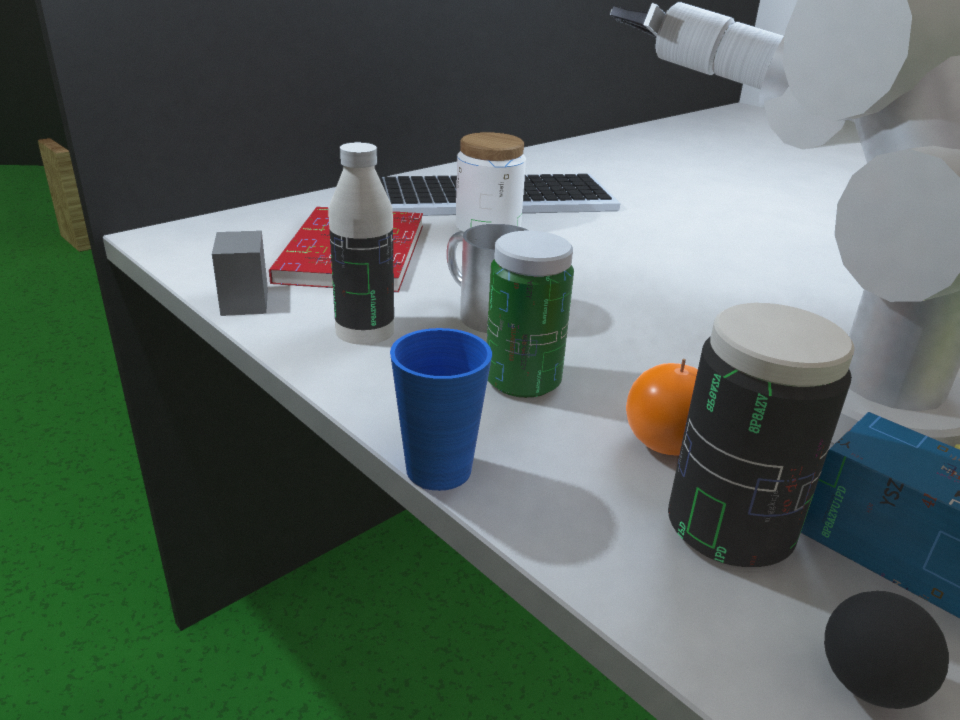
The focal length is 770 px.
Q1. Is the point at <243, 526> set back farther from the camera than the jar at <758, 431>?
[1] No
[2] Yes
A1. 2

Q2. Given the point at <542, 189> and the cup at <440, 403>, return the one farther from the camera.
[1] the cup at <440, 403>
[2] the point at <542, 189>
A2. 2

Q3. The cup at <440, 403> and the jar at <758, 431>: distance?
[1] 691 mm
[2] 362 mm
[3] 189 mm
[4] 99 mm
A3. 3

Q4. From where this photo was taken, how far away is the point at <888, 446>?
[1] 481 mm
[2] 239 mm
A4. 1

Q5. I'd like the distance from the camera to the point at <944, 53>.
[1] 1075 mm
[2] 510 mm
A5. 2

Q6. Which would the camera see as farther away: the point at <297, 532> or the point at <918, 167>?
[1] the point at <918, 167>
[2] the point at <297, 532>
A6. 2

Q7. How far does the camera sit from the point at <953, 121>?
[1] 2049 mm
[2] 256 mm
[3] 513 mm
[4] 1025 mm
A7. 3

